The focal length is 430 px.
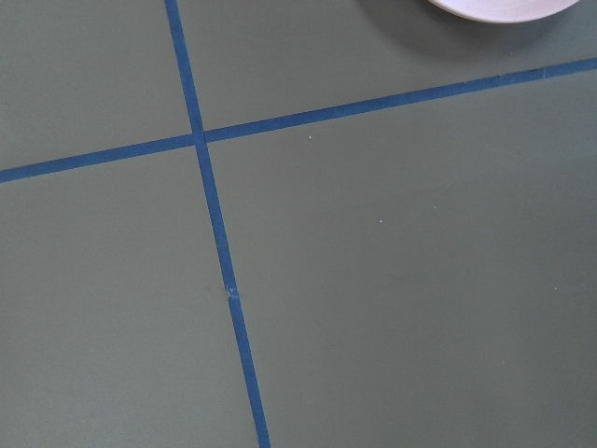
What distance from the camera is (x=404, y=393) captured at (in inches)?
15.48

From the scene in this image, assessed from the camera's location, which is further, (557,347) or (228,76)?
(557,347)

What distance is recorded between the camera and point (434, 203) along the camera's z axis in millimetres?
384

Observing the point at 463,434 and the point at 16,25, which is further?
the point at 463,434

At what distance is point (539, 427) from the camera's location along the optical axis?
0.403m

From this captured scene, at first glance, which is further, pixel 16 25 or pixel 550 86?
pixel 550 86

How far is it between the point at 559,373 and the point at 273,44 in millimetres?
393

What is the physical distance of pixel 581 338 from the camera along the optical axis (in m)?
0.400

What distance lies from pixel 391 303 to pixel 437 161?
5.20 inches

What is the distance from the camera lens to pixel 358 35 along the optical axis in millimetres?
370

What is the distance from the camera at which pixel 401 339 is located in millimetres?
390

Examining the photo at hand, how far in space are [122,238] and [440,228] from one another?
277 millimetres

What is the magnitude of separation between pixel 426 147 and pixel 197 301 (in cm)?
24.1

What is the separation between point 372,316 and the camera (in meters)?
0.387

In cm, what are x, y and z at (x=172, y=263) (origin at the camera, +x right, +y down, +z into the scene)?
(-10.9, 3.2, 37.3)

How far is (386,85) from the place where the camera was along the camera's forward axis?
37.5 cm

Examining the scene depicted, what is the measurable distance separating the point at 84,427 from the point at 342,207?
0.971 ft

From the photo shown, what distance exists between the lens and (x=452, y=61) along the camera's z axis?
377 millimetres

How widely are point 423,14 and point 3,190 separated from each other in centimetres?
38.6

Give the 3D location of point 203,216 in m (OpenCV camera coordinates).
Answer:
(-0.082, -0.009, 0.372)

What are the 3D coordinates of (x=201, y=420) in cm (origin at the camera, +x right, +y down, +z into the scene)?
(-8.7, 17.1, 38.3)
